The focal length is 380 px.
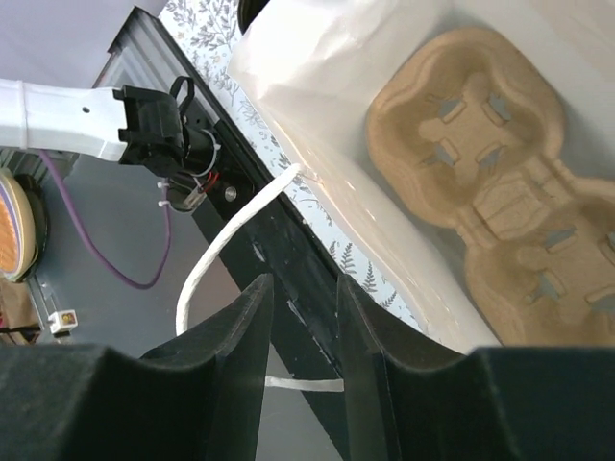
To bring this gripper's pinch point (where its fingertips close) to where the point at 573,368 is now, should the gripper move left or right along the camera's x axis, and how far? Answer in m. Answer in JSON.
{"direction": "right", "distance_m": 0.024}

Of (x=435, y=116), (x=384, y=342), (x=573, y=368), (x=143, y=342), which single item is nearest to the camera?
(x=573, y=368)

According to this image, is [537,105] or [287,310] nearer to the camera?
[537,105]

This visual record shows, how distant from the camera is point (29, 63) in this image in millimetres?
599

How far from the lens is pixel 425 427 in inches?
2.01

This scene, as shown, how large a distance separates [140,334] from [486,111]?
571 millimetres

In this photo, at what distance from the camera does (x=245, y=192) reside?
49.8cm

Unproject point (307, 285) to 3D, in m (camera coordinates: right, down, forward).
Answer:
(-0.001, 0.061, 0.452)

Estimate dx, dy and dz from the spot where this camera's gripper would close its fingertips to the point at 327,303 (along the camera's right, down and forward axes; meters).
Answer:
(0.024, 0.060, 0.289)

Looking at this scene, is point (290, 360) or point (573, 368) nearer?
point (573, 368)

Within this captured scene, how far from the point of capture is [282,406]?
0.462 metres

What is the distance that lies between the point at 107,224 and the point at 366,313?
2.173 feet

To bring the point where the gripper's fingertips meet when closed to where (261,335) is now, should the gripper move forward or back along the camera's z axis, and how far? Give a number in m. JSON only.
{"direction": "back", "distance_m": 0.030}

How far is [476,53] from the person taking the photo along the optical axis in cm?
21.2

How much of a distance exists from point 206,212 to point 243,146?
4.30 inches

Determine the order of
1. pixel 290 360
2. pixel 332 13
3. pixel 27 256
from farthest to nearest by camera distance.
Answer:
pixel 27 256
pixel 290 360
pixel 332 13

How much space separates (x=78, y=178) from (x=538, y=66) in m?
0.753

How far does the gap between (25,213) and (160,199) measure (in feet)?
0.946

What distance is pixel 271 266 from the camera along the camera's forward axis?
478 mm

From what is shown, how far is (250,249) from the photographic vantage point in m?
0.495

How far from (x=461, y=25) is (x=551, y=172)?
0.097 metres

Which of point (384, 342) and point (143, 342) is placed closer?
point (384, 342)

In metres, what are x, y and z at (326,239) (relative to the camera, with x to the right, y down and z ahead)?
(0.021, 0.006, 0.440)

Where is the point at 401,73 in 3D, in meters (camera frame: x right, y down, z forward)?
(0.058, -0.101, 0.234)

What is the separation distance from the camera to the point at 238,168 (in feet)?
1.653

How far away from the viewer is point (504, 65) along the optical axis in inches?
7.94

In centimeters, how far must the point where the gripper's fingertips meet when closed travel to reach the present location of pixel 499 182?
14.2
